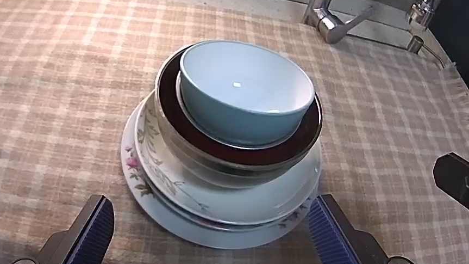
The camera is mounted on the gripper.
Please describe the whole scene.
A light blue bowl sits inside a wider bowl with a dark reddish-brown inside, and both rest on plates with floral decoration. The pile stands on a beige and pinkish checked cloth. Gripper fingers reach in at the bottom edge, and some shiny metal parts are visible at the top right.

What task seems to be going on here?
Stacking or unstacking dishes

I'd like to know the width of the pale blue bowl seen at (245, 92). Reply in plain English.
Looks like 0.099 m.

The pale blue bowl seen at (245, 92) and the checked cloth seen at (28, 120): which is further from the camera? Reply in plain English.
Farther: the checked cloth

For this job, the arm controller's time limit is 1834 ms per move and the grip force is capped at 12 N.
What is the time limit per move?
1834 ms

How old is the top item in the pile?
The photo can't show how old it is.

